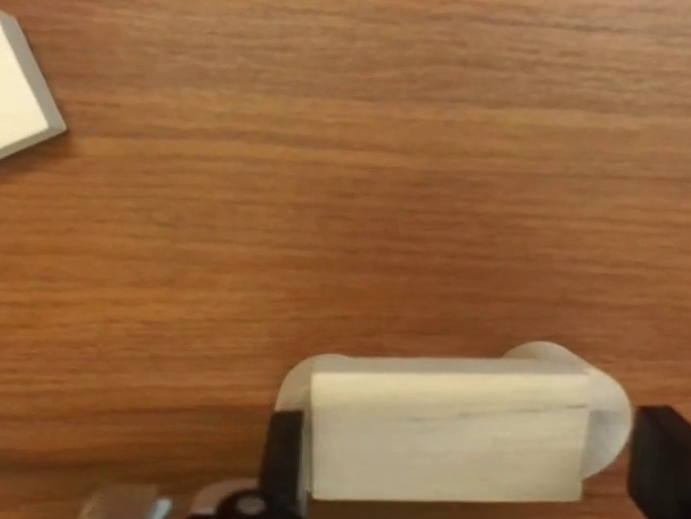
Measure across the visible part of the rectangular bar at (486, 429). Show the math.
Physical size ≈ 5.6 cm
Opposite edges: (311, 428), (586, 431)
Size in the image = √((586 - 311)² + (431 - 428)²) = 275 px
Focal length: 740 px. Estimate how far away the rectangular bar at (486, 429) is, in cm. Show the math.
Distance from the camera = focal length · physical size / size in the image = 740 · 5.6 / 275 = 15.1 cm
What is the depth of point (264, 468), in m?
0.132
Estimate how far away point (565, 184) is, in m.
0.192
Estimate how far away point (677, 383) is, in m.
0.202
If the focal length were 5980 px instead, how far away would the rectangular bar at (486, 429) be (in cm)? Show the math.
Distance from the camera = focal length · physical size / size in the image = 5980 · 5.6 / 275 = 121.8 cm
